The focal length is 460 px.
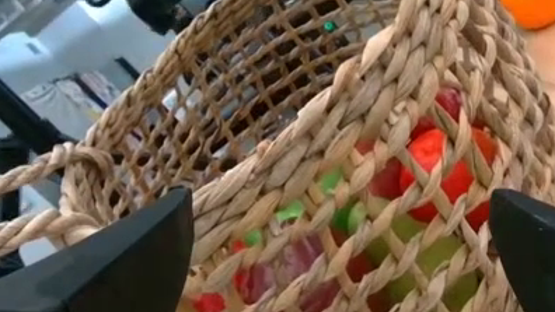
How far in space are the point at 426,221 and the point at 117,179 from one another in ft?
0.77

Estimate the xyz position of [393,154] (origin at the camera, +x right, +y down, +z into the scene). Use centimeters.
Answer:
(4.3, -0.1, 16.4)

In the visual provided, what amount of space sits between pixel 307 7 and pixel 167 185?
0.19 metres

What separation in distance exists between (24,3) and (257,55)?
5506 mm

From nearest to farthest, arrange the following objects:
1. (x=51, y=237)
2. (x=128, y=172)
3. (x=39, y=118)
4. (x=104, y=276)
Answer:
(x=104, y=276), (x=51, y=237), (x=128, y=172), (x=39, y=118)

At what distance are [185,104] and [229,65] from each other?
0.178 feet

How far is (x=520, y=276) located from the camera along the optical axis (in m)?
0.09

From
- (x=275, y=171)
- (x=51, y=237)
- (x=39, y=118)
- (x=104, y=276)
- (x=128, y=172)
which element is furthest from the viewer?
(x=39, y=118)

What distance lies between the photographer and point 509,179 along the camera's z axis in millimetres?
191

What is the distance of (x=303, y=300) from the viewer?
7.06 inches

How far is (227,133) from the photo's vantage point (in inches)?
16.99

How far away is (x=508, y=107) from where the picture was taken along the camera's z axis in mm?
203

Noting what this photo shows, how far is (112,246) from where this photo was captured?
0.07m

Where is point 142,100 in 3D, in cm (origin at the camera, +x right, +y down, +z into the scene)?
(-10.4, -4.4, 35.5)

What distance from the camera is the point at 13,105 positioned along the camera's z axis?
705 mm

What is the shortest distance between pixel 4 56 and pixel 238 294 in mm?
5662

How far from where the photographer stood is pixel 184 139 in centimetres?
40.7

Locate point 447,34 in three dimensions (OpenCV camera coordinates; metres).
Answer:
(0.070, -0.050, 0.179)

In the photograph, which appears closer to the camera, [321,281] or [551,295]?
[551,295]

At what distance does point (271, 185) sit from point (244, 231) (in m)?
0.02

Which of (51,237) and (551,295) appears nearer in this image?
(551,295)

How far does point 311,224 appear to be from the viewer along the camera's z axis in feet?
0.53

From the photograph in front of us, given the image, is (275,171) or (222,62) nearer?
(275,171)
